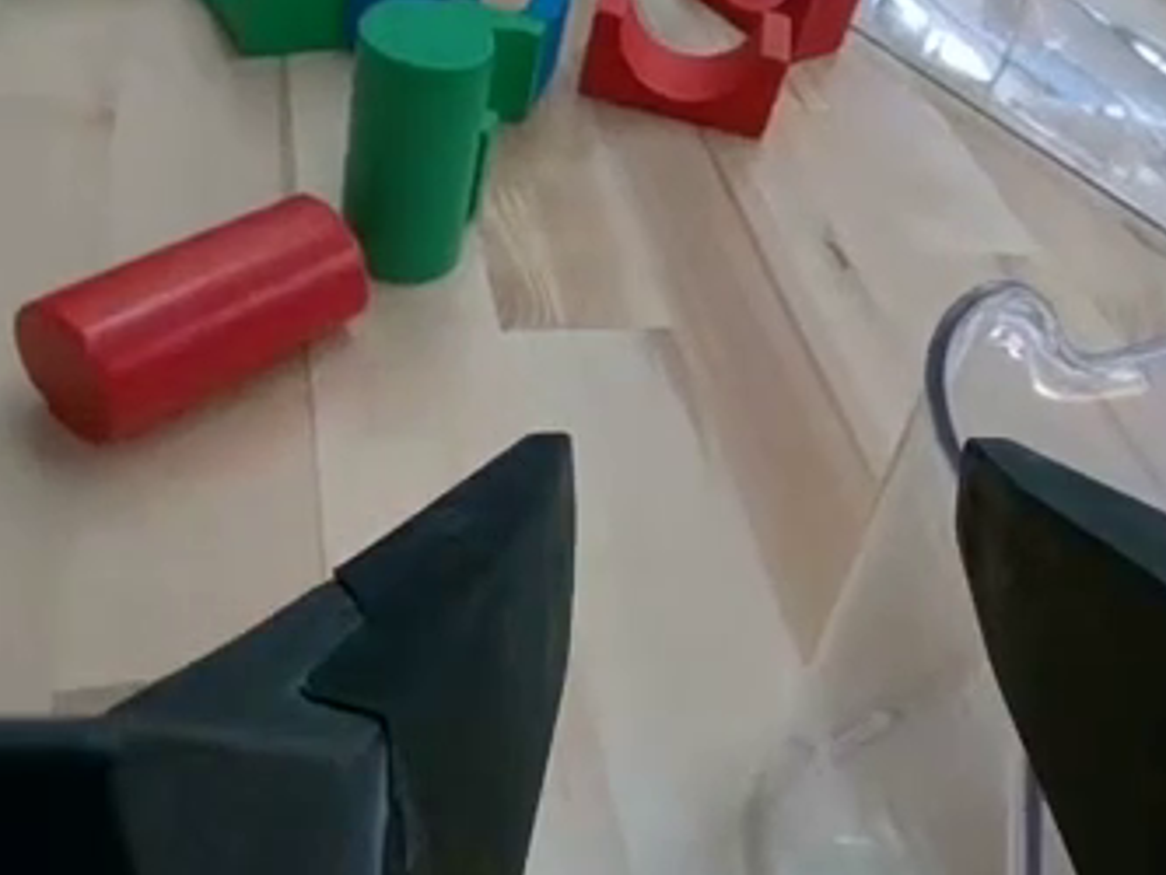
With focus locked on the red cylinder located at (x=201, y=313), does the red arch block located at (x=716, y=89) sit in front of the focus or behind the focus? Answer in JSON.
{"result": "behind the focus"}
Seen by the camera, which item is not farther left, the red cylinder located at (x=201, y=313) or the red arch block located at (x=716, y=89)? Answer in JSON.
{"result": "the red arch block"}
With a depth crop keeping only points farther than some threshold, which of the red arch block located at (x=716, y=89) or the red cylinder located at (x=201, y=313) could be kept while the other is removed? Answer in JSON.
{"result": "the red arch block"}
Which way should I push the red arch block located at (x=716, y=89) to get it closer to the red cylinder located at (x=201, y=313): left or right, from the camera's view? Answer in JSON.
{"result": "left"}
